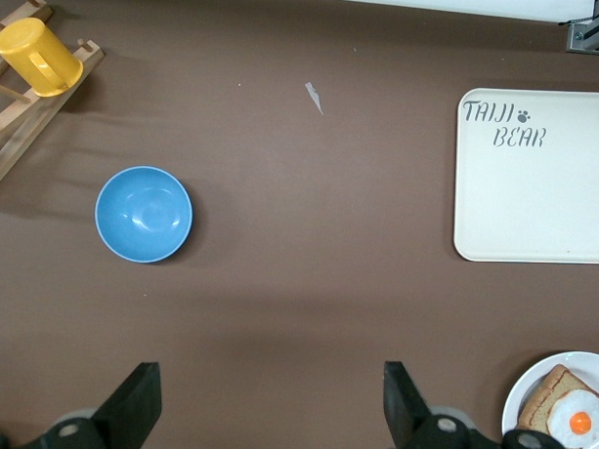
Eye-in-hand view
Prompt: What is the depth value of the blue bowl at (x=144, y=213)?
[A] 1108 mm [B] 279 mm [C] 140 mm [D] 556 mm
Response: D

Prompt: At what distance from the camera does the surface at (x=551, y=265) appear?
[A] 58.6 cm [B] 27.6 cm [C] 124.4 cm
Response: A

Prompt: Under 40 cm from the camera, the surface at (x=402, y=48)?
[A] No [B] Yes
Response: A

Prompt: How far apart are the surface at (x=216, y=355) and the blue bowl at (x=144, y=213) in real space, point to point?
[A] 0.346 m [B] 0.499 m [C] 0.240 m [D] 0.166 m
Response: C

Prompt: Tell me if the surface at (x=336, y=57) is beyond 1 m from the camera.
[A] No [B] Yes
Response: A

